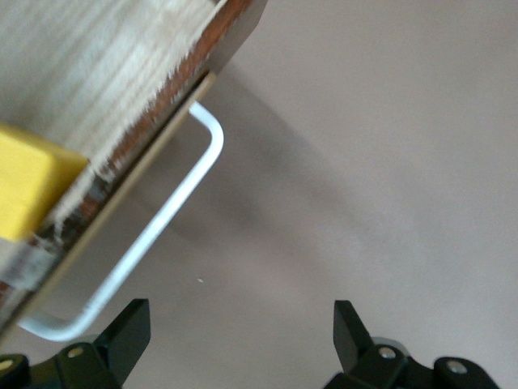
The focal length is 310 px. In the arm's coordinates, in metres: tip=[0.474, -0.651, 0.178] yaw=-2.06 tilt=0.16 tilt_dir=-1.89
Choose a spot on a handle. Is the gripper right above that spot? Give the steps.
Handle: at (49, 327)
Going straight down, the gripper lands at: (226, 244)
Offset right in the image ≈ -0.111 m
Offset up in the image ≈ -0.014 m
Image right, in the arm's axes = (cos(yaw), sin(yaw)) = (cos(-2.06), sin(-2.06)) = (-0.470, -0.883)
Image up, in the arm's axes = (-sin(yaw), cos(yaw)) = (0.883, -0.470)
Move = offset right × image right + offset up × image up = -0.111 × (-0.470, -0.883) + (-0.014) × (0.883, -0.470) = (0.040, 0.105) m
Target = tip + move = (0.474, -0.651) + (0.040, 0.105) = (0.514, -0.546) m
Distance to move = √(0.040² + 0.105²) = 0.112 m
Lined up (within 0.02 m)? 0.112 ≥ 0.02, so no
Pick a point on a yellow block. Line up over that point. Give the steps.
Yellow block: at (38, 169)
Going straight down, the gripper lands at: (226, 244)
Offset right in the image ≈ -0.098 m
Offset up in the image ≈ 0.078 m
Image right, in the arm's axes = (cos(yaw), sin(yaw)) = (cos(-2.06), sin(-2.06)) = (-0.470, -0.883)
Image up, in the arm's axes = (-sin(yaw), cos(yaw)) = (0.883, -0.470)
Move = offset right × image right + offset up × image up = -0.098 × (-0.470, -0.883) + 0.078 × (0.883, -0.470) = (0.115, 0.050) m
Target = tip + move = (0.474, -0.651) + (0.115, 0.050) = (0.589, -0.601) m
Distance to move = √(0.115² + 0.050²) = 0.125 m
Lined up before the move (within 0.02 m)? 0.125 ≥ 0.02, so no
